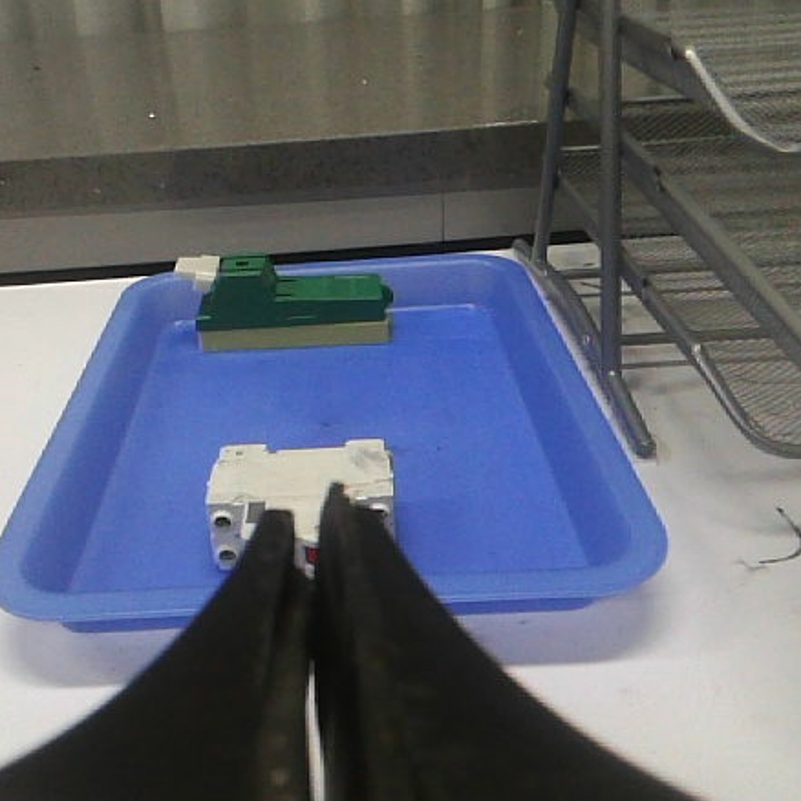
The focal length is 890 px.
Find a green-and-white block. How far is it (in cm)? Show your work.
Pixel: (286, 308)
Opposite edges: (202, 303), (390, 303)
Size in pixels = 390 - 202 = 188 px
Physical size: about 11.5 cm
Depth = focal length * physical size / size in pixels = 890 * 11.5 / 188 = 54.4 cm
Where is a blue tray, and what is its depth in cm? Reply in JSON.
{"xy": [339, 427], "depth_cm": 47.1}
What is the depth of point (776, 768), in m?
0.281
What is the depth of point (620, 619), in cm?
34.1
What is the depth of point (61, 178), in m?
0.652
